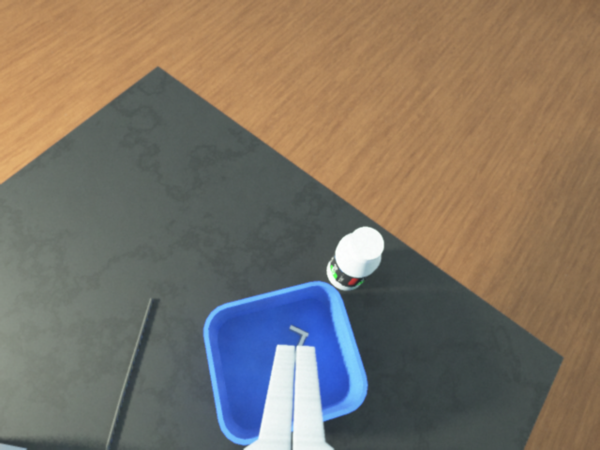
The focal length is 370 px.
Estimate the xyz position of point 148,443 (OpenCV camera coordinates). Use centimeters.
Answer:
(-13.9, 20.1, 33.9)

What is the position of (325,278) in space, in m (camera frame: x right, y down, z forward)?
(0.029, 0.060, 0.412)

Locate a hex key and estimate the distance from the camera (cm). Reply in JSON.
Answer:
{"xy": [302, 337], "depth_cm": 37.7}

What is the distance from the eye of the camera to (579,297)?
1344 mm

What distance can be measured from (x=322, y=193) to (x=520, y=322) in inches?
46.66

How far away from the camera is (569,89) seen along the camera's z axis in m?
1.739

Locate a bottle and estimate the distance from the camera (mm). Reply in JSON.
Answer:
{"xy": [355, 259], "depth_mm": 332}

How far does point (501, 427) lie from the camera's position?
368 millimetres

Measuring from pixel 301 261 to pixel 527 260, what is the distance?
1293 millimetres

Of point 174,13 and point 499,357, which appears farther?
point 174,13

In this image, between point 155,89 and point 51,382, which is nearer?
point 51,382

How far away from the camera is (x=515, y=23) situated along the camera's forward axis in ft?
6.185

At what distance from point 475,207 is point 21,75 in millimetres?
1930

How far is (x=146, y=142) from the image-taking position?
0.461 m

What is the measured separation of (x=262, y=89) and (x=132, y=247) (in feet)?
4.386

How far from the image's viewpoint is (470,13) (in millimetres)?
1888

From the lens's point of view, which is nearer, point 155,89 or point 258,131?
point 155,89

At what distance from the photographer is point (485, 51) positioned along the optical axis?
1.793 meters

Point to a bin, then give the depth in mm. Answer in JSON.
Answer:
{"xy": [255, 342], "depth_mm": 377}

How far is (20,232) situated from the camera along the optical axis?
40.5 cm
